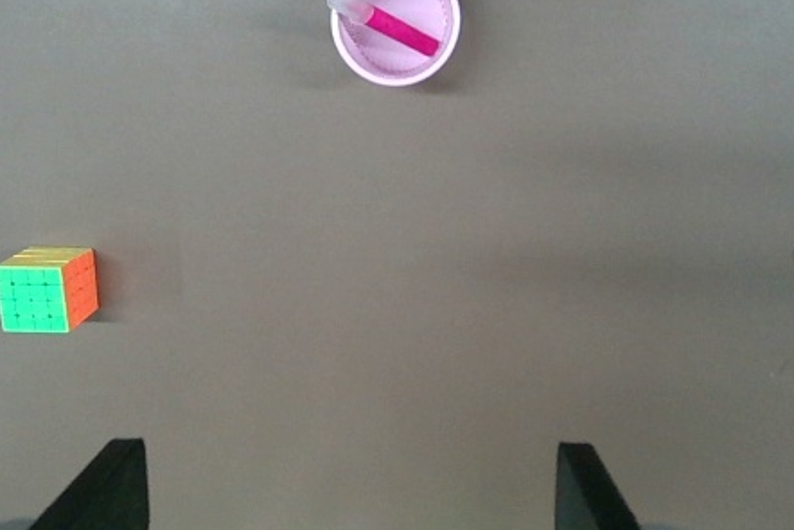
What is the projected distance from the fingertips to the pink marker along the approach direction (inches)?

13.0 inches

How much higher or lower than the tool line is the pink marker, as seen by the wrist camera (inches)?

7.1 inches up

